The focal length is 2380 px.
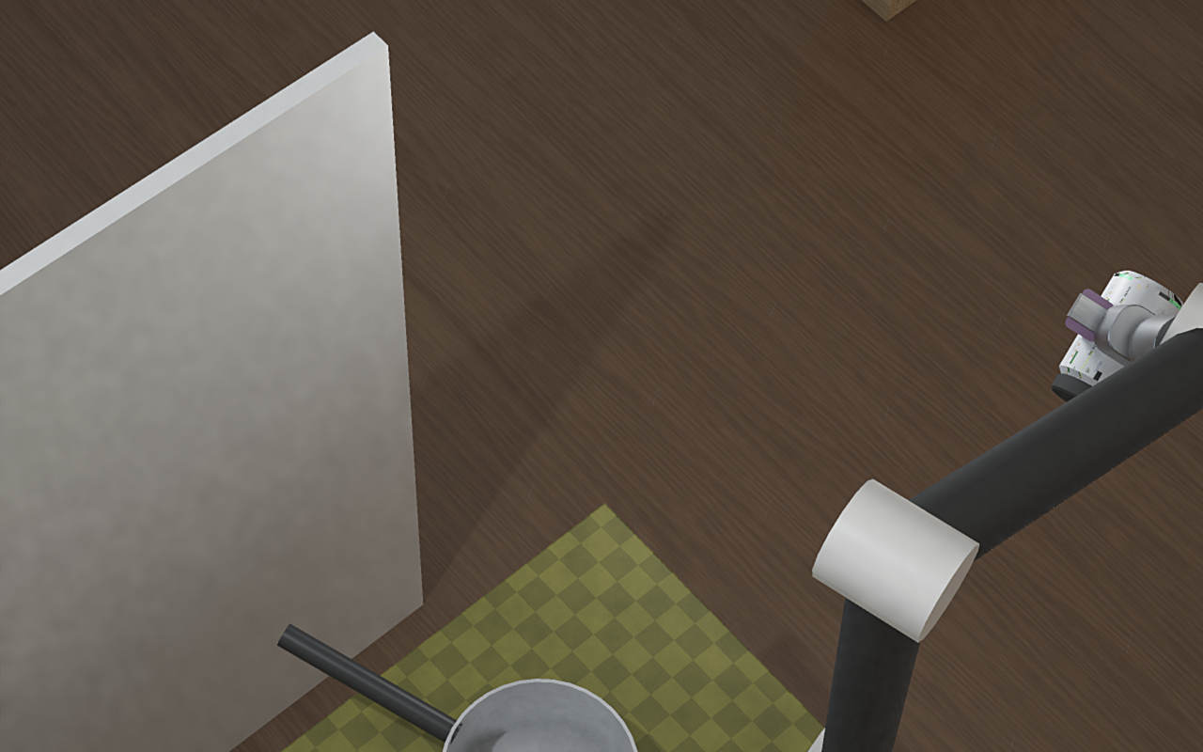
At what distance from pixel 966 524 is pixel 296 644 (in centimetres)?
74.5

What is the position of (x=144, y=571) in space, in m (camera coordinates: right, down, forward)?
(-0.465, 0.199, 2.418)

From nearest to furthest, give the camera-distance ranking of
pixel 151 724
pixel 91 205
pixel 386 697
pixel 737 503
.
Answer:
1. pixel 386 697
2. pixel 151 724
3. pixel 737 503
4. pixel 91 205

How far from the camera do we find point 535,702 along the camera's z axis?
2.093 m

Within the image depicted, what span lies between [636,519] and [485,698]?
41.53 inches

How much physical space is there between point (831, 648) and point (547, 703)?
3.197 feet

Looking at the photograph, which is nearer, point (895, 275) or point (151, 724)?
point (151, 724)

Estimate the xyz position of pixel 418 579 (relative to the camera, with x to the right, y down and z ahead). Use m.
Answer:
(-0.226, 0.252, 2.947)

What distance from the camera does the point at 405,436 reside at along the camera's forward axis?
2.631 metres

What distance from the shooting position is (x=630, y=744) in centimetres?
203.6

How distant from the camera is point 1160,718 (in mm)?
2973

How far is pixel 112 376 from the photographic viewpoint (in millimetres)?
2114

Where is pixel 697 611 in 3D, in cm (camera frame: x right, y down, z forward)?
(8.9, 21.8, 220.2)

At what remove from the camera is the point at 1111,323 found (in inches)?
74.43

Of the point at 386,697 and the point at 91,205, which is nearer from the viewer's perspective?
the point at 386,697

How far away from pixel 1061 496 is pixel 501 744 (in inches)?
28.39

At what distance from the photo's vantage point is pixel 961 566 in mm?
1458

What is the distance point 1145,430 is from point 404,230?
180.9 cm

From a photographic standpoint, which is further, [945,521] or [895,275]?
[895,275]

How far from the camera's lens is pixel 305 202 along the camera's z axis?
2.140 metres

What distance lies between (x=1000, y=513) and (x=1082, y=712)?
60.37 inches

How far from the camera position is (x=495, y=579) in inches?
119.60

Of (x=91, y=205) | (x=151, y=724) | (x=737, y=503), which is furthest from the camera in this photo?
(x=91, y=205)
